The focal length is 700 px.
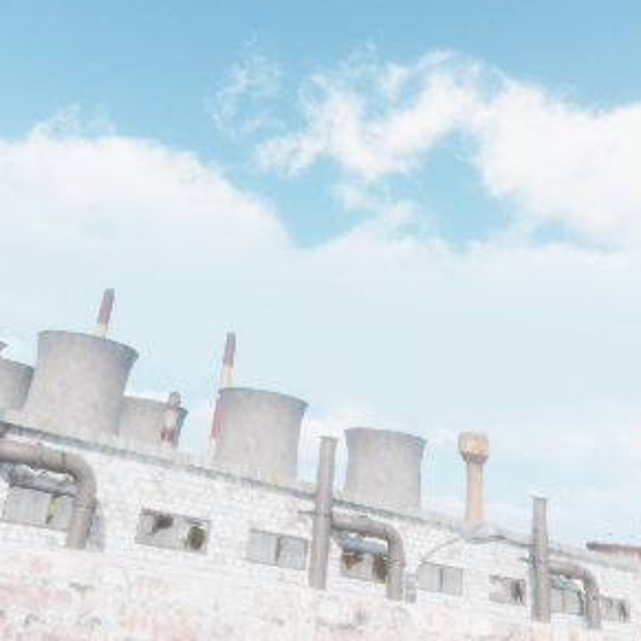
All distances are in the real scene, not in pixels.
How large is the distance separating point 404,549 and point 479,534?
1455 centimetres

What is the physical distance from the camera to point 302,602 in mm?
2809

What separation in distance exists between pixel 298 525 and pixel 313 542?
111 centimetres

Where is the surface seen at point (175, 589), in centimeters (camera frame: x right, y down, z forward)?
(-45, 77, 222)

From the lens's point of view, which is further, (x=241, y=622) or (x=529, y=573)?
(x=529, y=573)

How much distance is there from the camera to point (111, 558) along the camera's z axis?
2652mm

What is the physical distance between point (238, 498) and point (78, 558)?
2480cm

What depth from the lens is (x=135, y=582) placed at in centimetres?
213

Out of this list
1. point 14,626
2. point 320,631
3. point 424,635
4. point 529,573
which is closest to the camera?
point 14,626

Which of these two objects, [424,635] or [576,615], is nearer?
[424,635]

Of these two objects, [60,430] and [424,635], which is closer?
[424,635]

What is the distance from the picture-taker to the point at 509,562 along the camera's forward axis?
3661cm

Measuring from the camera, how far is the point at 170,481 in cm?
2456

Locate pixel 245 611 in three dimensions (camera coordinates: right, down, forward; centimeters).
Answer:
(-26, 87, 239)

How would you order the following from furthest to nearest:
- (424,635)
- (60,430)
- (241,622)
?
1. (60,430)
2. (424,635)
3. (241,622)

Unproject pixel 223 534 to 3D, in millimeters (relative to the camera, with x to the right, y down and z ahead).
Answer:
(-3626, 7071, 25819)

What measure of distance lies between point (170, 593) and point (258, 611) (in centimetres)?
34

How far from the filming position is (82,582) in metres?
2.22

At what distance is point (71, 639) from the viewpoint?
7.17 feet

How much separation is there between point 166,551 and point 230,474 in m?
3.33

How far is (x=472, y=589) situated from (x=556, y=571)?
16.9ft

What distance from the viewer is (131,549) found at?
23.3 meters

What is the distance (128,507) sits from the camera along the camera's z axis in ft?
76.7
